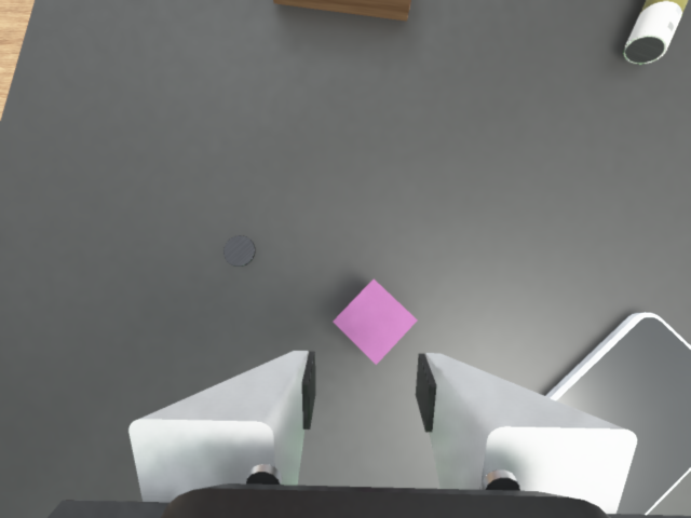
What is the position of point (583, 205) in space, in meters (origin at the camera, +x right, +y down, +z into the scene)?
(0.143, -0.032, 0.206)

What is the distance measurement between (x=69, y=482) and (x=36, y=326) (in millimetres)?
94

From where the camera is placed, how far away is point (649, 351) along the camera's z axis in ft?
0.598

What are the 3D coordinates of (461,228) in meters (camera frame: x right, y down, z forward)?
(0.071, -0.019, 0.208)

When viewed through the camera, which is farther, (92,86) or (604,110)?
(92,86)

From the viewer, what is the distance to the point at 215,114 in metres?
0.231

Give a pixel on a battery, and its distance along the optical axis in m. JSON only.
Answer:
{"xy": [653, 30], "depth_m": 0.201}

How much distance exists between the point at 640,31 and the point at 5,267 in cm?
42.1

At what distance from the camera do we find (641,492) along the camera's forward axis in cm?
17.1

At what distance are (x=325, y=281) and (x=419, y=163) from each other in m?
0.095

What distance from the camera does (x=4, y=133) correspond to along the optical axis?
0.781 feet

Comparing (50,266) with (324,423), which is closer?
(324,423)

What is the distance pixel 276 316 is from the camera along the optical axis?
0.205 meters

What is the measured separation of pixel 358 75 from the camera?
230 millimetres

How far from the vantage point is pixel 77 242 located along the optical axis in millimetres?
221

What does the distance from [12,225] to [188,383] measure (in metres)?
0.161

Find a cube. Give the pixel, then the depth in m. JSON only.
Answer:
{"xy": [375, 321], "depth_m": 0.172}

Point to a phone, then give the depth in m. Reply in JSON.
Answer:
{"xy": [640, 401], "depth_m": 0.178}

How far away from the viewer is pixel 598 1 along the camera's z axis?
22.9 cm
